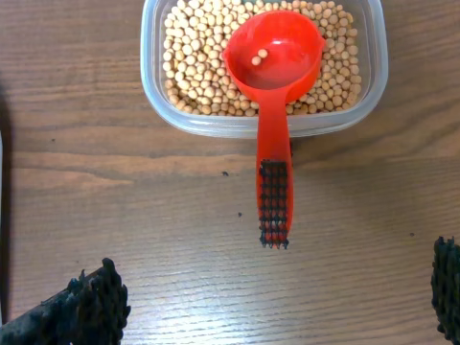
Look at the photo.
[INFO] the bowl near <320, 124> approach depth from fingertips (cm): 12.1
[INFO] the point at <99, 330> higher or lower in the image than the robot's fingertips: lower
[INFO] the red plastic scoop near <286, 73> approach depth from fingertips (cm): 16.5
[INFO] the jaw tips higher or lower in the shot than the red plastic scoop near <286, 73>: lower
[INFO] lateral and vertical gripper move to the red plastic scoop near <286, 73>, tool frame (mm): 13 to the right, then 41 up
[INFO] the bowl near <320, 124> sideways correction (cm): 3.3 to the right
